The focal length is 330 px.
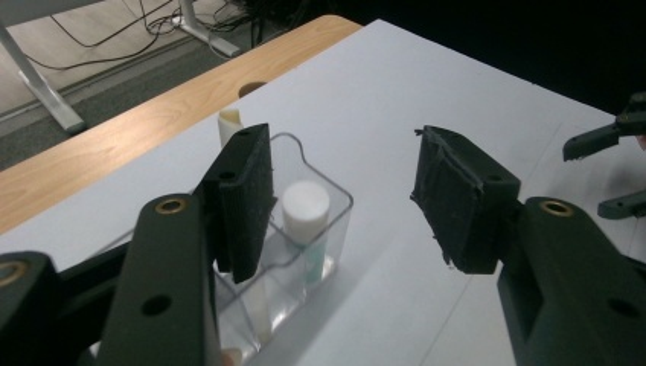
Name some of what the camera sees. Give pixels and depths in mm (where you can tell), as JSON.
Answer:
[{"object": "pale stick", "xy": [229, 127]}, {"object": "white-capped tube", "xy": [305, 221], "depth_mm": 169}, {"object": "clear plastic box", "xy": [335, 209]}]

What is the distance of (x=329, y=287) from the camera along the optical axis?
24.6 cm

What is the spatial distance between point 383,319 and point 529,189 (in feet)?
0.659

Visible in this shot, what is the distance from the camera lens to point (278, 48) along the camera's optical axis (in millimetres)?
496

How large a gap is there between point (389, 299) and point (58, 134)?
4.765 ft

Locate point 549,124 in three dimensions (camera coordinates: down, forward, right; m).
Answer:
(-0.069, 0.385, 0.265)

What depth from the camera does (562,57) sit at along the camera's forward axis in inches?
30.42

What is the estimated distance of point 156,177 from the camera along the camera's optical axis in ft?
0.991

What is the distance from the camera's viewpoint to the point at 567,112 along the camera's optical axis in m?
0.400

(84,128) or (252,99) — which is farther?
(84,128)

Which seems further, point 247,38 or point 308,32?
point 247,38

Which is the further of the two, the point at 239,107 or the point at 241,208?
the point at 239,107

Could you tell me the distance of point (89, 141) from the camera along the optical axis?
0.355 m

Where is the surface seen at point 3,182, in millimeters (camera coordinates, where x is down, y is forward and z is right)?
(-1, 315, -306)

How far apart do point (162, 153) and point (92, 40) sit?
1785 millimetres

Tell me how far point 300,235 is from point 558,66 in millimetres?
896

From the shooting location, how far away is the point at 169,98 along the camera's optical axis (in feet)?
1.340

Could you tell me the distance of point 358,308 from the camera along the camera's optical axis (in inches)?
9.32
